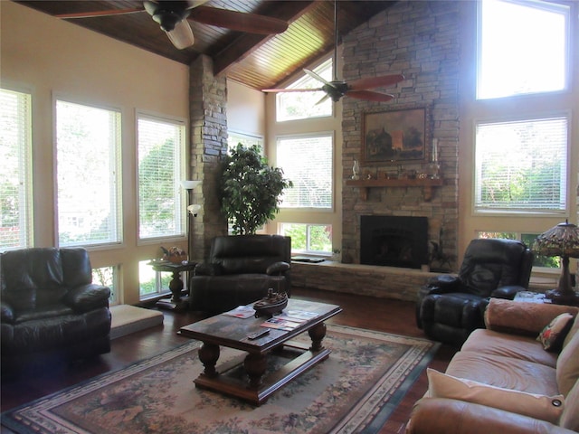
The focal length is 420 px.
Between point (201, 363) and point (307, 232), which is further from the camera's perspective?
point (307, 232)

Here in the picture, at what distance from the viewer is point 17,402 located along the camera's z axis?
301 centimetres

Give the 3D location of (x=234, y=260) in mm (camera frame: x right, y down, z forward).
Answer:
(-753, 604, 5781)

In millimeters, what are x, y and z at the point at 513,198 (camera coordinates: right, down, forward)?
(3149, -261, 5906)

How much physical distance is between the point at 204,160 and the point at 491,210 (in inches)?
167

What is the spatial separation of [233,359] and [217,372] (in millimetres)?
328

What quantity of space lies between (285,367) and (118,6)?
4.30 m

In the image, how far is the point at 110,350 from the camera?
158 inches

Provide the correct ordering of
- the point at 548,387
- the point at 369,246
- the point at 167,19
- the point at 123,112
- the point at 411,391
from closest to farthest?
the point at 548,387 < the point at 167,19 < the point at 411,391 < the point at 123,112 < the point at 369,246

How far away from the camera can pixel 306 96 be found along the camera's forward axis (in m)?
7.53

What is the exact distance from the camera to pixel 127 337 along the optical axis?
4.41 m

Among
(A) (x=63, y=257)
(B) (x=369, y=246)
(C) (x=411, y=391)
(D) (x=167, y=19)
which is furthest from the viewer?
(B) (x=369, y=246)

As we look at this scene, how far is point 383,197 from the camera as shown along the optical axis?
6676 millimetres

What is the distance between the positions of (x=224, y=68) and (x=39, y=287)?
3.92m

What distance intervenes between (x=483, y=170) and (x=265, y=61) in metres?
3.81

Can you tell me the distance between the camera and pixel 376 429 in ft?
8.73

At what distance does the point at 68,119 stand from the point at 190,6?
289 cm

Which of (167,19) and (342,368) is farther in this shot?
(342,368)

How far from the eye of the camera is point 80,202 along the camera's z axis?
493 centimetres

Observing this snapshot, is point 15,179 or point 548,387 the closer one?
point 548,387

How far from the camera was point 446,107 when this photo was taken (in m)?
6.17

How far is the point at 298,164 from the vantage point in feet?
25.2

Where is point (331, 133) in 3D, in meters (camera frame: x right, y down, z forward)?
(0.73, -1.45, 7.30)
